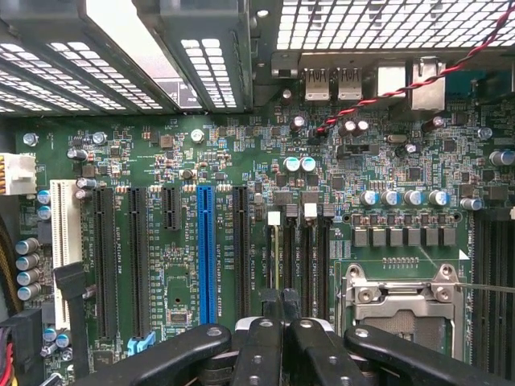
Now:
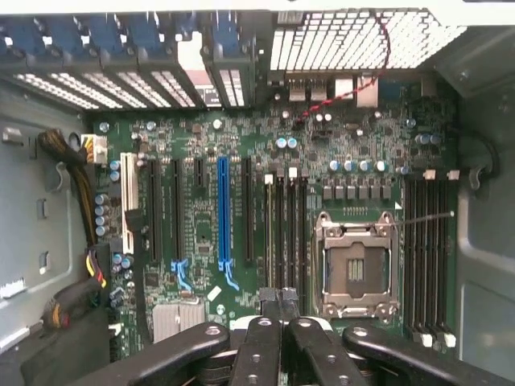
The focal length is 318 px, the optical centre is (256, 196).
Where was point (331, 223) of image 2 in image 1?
[366, 282]
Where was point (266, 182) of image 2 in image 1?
[270, 222]
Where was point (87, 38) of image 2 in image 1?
out of view
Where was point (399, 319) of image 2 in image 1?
out of view
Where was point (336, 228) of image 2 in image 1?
[373, 289]
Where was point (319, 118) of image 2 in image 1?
[351, 127]
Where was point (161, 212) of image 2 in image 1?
[115, 264]
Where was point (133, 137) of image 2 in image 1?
[70, 155]
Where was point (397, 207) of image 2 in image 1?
[462, 256]
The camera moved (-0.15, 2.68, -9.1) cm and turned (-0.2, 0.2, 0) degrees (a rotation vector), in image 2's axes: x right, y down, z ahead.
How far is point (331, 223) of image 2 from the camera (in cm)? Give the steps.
Same point in image 1: (366, 282)
Lens distortion: small
With the camera's turn undone = (366, 282) rotated by (0.2, -0.2, 0) degrees = (365, 281)
Parallax in y = 281 − 223 = 58 px
Pixels from centre = 281 − 196 = 85 px
Depth = (focal length × move down − pixels from centre × move ahead) ÷ parallax = (318 × 2.68 − 85 × (-9.1)) ÷ 58 = (852.24 − (-773.5)) ÷ 58 = 1625.74 ÷ 58 = 28.0 cm
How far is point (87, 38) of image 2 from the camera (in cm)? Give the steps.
Same point in image 1: out of view, so can't triangulate
Depth ≈ 16.4 cm
